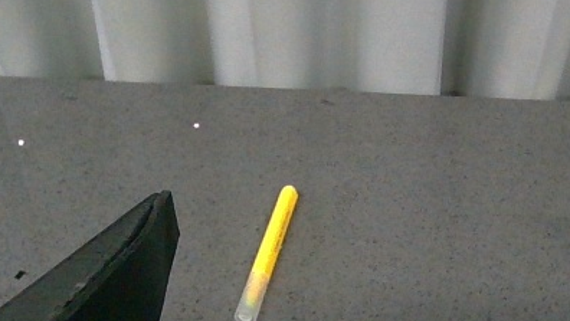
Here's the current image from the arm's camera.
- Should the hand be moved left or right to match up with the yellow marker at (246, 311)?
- left
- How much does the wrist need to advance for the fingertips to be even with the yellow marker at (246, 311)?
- 19.3 cm
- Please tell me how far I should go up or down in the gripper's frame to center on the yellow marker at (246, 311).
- down by 26.0 cm
